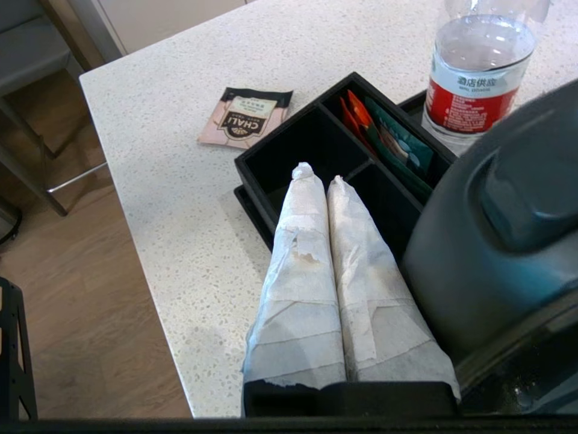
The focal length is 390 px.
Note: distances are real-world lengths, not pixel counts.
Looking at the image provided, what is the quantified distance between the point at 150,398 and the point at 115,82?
0.87m

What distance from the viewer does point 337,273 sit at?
9.9cm

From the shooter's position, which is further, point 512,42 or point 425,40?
point 425,40

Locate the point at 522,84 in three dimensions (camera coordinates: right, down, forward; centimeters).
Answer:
(23.7, -13.5, 38.7)

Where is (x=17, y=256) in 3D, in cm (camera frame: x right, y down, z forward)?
(-100.2, 14.6, 142.6)

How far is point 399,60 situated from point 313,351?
44.5 cm

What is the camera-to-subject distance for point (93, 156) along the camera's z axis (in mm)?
1613

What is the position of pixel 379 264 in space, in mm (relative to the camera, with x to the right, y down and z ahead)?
(23, 12, 98)

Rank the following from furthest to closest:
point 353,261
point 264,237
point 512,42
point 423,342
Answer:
point 264,237, point 512,42, point 353,261, point 423,342

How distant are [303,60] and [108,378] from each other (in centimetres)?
104.8

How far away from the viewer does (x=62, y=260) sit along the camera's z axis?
1.37 metres

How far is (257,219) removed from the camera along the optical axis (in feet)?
1.09

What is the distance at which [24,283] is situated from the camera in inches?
53.30

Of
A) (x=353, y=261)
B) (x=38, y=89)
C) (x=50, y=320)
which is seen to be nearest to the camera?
(x=353, y=261)

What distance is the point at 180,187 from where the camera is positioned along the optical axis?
15.56 inches

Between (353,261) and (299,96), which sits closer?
(353,261)

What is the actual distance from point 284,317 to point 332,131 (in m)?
0.25

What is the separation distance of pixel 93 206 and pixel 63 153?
0.37 meters

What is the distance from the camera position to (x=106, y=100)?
0.51 metres

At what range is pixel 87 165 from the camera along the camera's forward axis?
1.59m

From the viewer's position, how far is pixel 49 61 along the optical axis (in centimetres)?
118.5

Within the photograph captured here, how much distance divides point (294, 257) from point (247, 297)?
0.728 ft

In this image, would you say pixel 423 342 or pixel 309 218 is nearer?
pixel 423 342
